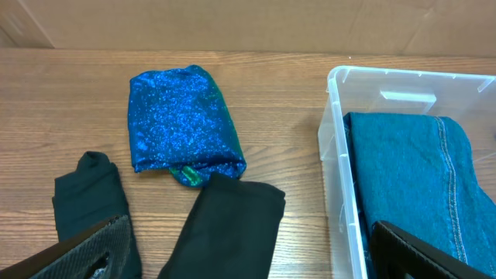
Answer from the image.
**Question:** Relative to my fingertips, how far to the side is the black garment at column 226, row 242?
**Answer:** Left: 2.8 centimetres

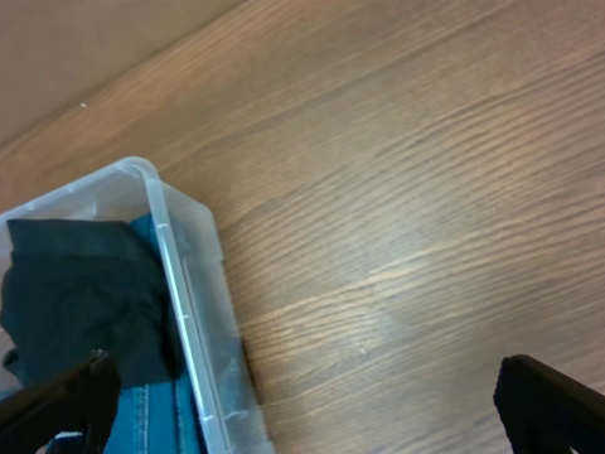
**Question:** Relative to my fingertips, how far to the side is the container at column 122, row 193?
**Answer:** Left: 18.4 centimetres

